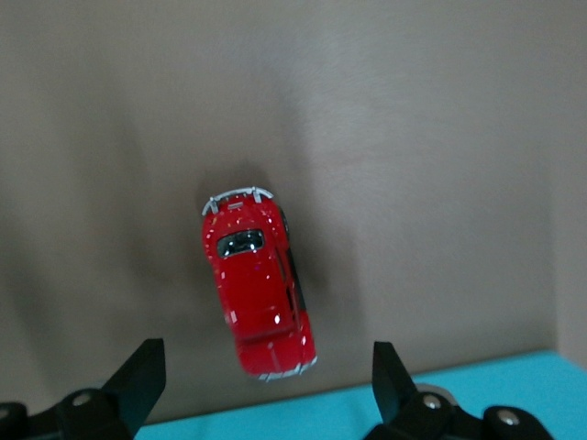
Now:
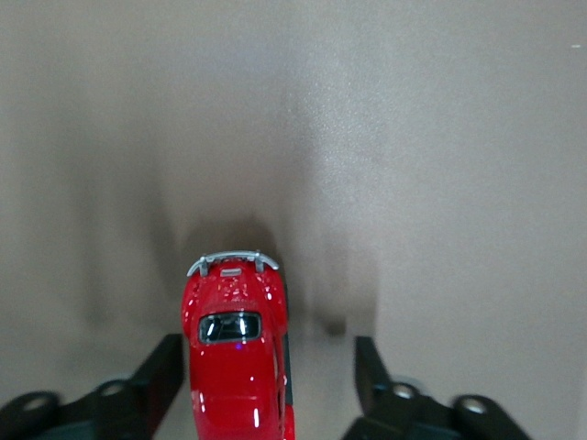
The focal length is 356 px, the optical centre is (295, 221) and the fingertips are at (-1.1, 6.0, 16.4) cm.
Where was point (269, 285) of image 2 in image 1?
[267, 210]
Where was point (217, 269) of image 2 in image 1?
[225, 206]
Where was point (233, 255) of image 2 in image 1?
[235, 192]
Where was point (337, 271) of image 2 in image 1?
[330, 197]
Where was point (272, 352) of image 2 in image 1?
[280, 258]
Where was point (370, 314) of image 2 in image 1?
[364, 229]
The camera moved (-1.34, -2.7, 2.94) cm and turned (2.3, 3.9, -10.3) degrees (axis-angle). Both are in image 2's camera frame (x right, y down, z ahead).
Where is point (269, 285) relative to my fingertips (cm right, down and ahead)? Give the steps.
In image 1: (267, 210)
Lens distortion: small
Without the rotation = (267, 210) rotated by (-2.3, -3.9, 10.3) degrees = (244, 217)
Parallax in y = 217 − 285 = -68 px
Pixels from centre = 217 − 221 = -4 px
Depth = (focal length × move down − pixels from centre × move ahead) / parallax = (356 × (-2.7) − (-4) × 2.94) / (-68) = (-961.2 − (-11.76)) / (-68) = -949.44 / (-68) = 14.0 cm
Right of the camera = (x − centre x) × depth / focal length = (269 − 295) × 14.0 / 356 = -1.0 cm
Down from the camera = (y − centre y) × depth / focal length = (285 − 221) × 14.0 / 356 = 2.5 cm
Offset = (right, down, depth) − fingertips = (-1.0, 2.5, 14.0) − (-1.1, 6.0, 16.4) = (0.1, -3.5, -2.4) cm
Would closing now pinch that exact spot? no
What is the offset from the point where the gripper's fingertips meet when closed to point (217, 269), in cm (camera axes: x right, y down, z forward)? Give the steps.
In image 1: (225, 206)
Lens distortion: small
Without the rotation = (225, 206) rotated by (-2.3, -3.9, 10.3) degrees = (202, 205)
Parallax in y = 205 − 269 = -64 px
Pixels from centre = 205 − 221 = -16 px
Depth = (focal length × move down − pixels from centre × move ahead) / parallax = (356 × (-2.7) − (-16) × 2.94) / (-64) = (-961.2 − (-47.04)) / (-64) = -914.16 / (-64) = 14.3 cm
Right of the camera = (x − centre x) × depth / focal length = (217 − 295) × 14.3 / 356 = -3.1 cm
Down from the camera = (y − centre y) × depth / focal length = (269 − 221) × 14.3 / 356 = 1.9 cm
Offset = (right, down, depth) − fingertips = (-3.1, 1.9, 14.3) − (-1.1, 6.0, 16.4) = (-2.0, -4.1, -2.1) cm
Would closing now pinch that exact spot? no
